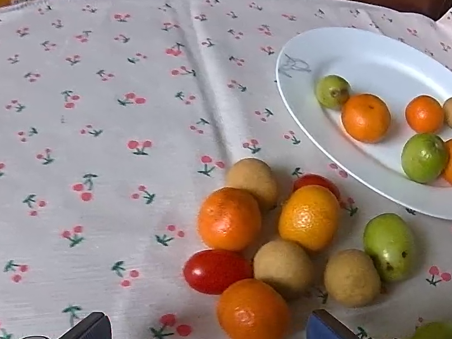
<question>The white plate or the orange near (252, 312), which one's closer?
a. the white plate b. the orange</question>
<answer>b. the orange</answer>
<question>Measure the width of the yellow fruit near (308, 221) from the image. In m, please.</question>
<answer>0.028 m</answer>
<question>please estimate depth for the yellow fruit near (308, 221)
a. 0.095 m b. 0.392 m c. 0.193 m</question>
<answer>c. 0.193 m</answer>
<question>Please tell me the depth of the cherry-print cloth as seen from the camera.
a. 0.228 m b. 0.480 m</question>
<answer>a. 0.228 m</answer>
